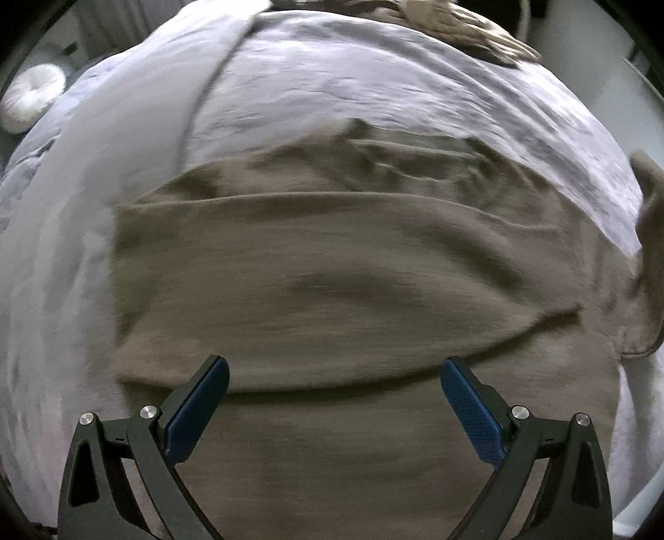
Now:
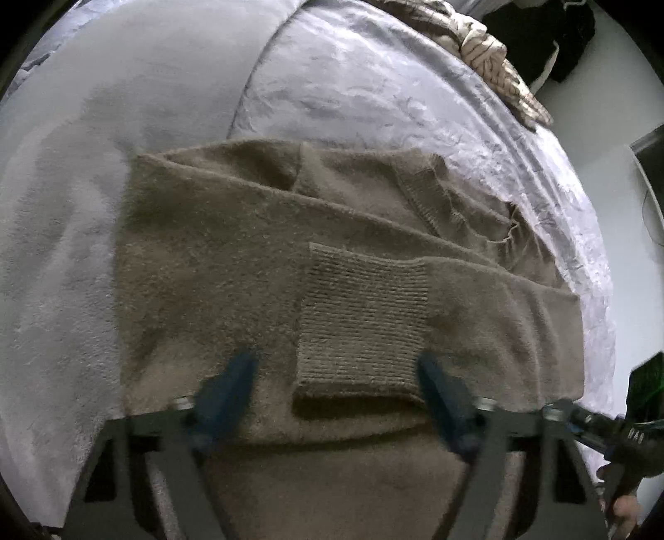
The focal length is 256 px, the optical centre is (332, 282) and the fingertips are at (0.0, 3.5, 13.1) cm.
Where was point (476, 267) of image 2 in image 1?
[401, 208]
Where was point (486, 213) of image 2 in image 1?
[432, 155]
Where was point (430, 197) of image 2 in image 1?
[345, 159]
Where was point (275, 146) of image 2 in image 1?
[202, 169]
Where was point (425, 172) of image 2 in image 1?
[335, 139]
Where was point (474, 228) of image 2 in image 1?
[412, 173]
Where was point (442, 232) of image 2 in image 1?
[363, 186]
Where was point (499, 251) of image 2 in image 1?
[458, 188]
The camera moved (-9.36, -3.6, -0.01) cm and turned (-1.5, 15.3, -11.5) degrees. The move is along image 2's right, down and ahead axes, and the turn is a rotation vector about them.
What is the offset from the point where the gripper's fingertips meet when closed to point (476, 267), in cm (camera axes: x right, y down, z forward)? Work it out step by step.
Same point in image 1: (401, 208)
Lens distortion: too large to triangulate
Estimated depth ≈ 16.7 cm
Right of the camera ≈ 10.6 cm
Down from the camera ≈ -1.1 cm
Offset = (right, down, depth) − fingertips = (10.6, -1.1, 16.7) − (0.0, 3.5, 13.1) = (10.6, -4.6, 3.6) cm
Between the fingers? no
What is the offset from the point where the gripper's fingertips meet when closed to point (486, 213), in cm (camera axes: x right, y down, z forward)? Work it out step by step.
Same point in image 1: (432, 155)
Lens distortion: too large to triangulate
Estimated depth ≈ 20.4 cm
Right of the camera ≈ 14.5 cm
Down from the camera ≈ -6.5 cm
Offset = (right, down, depth) − fingertips = (14.5, -6.5, 20.4) − (0.0, 3.5, 13.1) = (14.5, -10.0, 7.3) cm
Between the fingers? no
